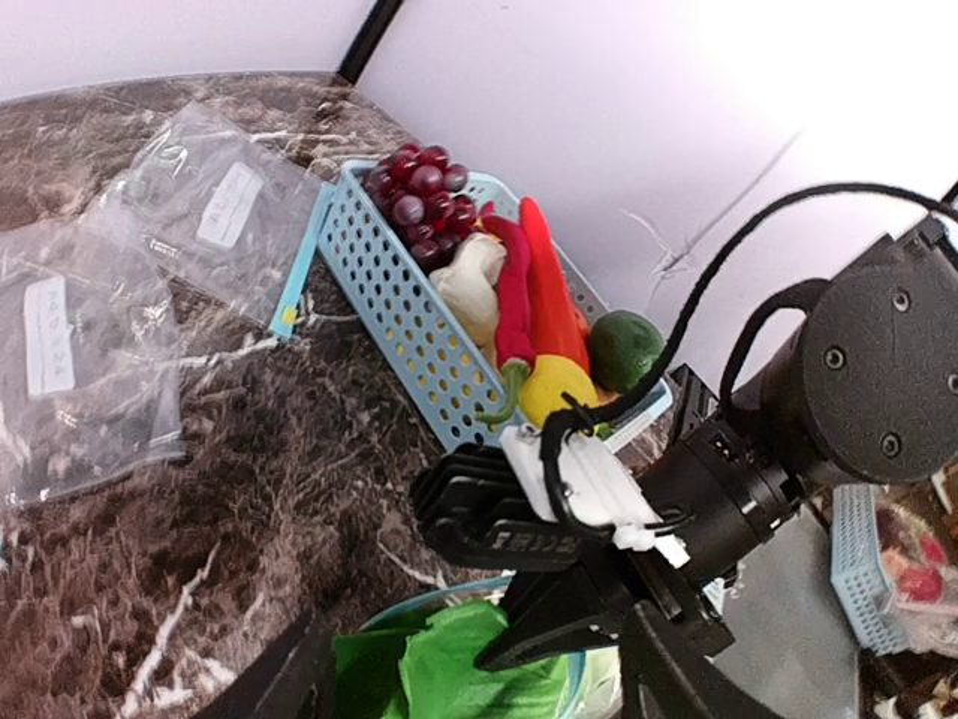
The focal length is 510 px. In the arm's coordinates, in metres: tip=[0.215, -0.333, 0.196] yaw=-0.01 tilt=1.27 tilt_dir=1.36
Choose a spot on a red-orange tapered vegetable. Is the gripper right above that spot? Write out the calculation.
Red-orange tapered vegetable: pixel (557, 336)
Spot straight below the gripper: (272, 700)
Offset right in the image ≈ 0.144 m
Offset up in the image ≈ 0.270 m
Image right, in the arm's axes = (cos(yaw), sin(yaw)) = (cos(-0.01), sin(-0.01)) = (1.000, -0.010)
Image up, in the arm's axes = (-sin(yaw), cos(yaw)) = (0.010, 1.000)
Move = offset right × image right + offset up × image up = 0.144 × (1.000, -0.010) + 0.270 × (0.010, 1.000) = (0.147, 0.269) m
Goal = tip + move = (0.215, -0.333) + (0.147, 0.269) = (0.362, -0.064) m
Distance to move = √(0.147² + 0.269²) = 0.307 m
Lined up (within 0.02 m)? 0.307 ≥ 0.02, so no
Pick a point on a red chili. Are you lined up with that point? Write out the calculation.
Red chili: pixel (514, 345)
Spot straight below the gripper: (272, 700)
Offset right in the image ≈ 0.083 m
Offset up in the image ≈ 0.207 m
Image right, in the arm's axes = (cos(yaw), sin(yaw)) = (cos(-0.01), sin(-0.01)) = (1.000, -0.010)
Image up, in the arm's axes = (-sin(yaw), cos(yaw)) = (0.010, 1.000)
Move = offset right × image right + offset up × image up = 0.083 × (1.000, -0.010) + 0.207 × (0.010, 1.000) = (0.085, 0.206) m
Goal = tip + move = (0.215, -0.333) + (0.085, 0.206) = (0.300, -0.127) m
Distance to move = √(0.085² + 0.206²) = 0.223 m
Lined up (within 0.02 m)? 0.223 ≥ 0.02, so no
